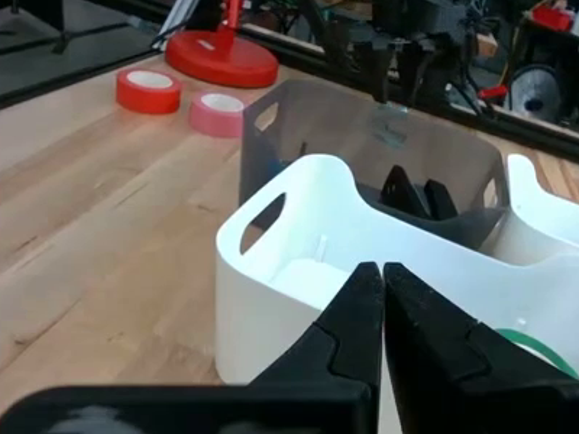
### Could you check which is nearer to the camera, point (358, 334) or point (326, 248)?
point (358, 334)

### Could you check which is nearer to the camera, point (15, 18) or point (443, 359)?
point (443, 359)

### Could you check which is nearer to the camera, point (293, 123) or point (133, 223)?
point (133, 223)

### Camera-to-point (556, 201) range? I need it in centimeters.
38.7

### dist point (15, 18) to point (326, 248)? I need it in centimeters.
331.3

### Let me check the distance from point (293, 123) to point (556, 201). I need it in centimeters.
24.7

